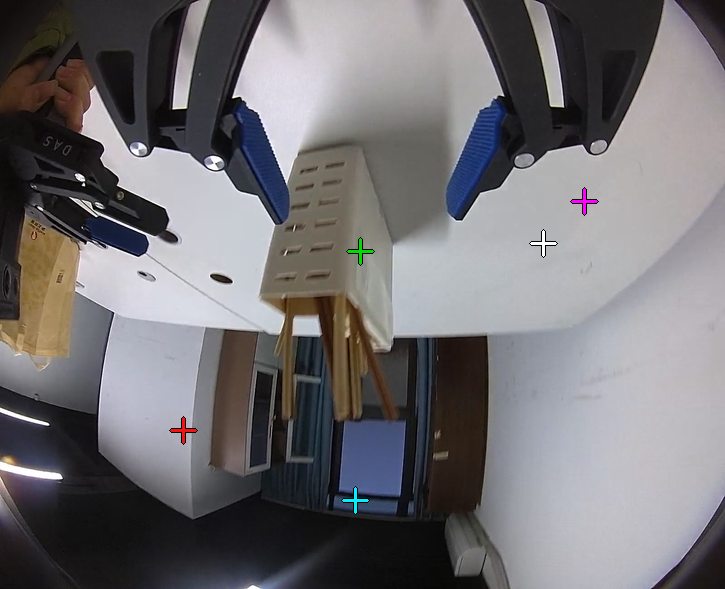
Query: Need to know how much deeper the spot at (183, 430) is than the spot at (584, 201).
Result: Approximately 143.0 cm
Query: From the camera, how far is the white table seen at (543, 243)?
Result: Approximately 38.0 cm
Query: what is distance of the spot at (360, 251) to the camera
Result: Approximately 22.2 cm
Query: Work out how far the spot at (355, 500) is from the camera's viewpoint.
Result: Approximately 259.4 cm
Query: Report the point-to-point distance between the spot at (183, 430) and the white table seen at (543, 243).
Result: Approximately 257.3 cm
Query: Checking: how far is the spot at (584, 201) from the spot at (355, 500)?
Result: Approximately 358.7 cm
